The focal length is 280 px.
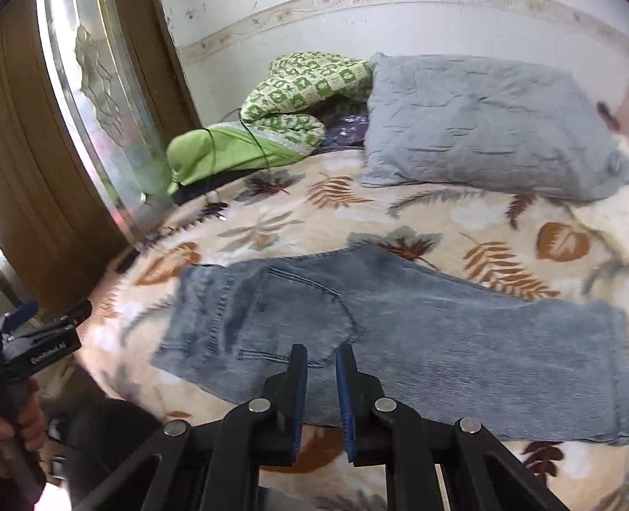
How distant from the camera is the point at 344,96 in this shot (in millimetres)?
736

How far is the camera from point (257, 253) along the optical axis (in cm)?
46.5

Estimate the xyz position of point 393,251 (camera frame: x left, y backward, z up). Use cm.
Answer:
(-12.1, -41.6, 0.8)

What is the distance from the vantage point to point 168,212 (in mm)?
669

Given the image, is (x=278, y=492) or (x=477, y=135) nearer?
(x=278, y=492)

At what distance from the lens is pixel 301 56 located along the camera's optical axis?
28.14 inches

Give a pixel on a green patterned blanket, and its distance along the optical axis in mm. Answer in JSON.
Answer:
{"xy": [305, 93], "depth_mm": 624}

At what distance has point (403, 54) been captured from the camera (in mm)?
715

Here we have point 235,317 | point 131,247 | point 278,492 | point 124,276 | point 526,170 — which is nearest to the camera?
point 278,492

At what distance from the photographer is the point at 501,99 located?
1.387 feet

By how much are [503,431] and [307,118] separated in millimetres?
743

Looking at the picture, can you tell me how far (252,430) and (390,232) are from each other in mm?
427

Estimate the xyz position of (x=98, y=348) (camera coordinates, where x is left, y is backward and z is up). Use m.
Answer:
(0.407, -0.377, -0.162)

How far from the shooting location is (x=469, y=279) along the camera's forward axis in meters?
0.349

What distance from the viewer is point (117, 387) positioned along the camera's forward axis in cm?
31.7

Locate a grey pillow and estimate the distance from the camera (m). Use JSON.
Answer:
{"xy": [484, 124], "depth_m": 0.430}

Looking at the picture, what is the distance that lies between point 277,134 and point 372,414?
675mm

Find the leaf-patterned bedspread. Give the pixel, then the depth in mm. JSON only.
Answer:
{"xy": [515, 250], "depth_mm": 368}

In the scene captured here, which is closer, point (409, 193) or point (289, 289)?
point (289, 289)

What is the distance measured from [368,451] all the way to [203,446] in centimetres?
4.6
